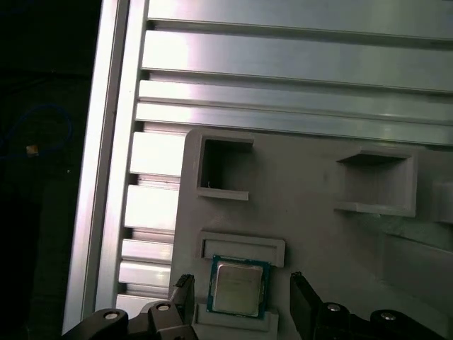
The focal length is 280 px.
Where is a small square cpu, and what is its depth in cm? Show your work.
Position in the image: (238, 285)
Opposite edges: (210, 283), (266, 290)
Span in the image = sqrt((266 - 210)^2 + (290 - 283)^2) = 56 px
Real span ≈ 3.7 cm
Distance = focal length * real span / span in the image = 280 * 3.7 / 56 = 18.5 cm
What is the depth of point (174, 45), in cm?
21.4
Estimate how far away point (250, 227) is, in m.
0.195
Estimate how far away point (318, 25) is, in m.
0.211
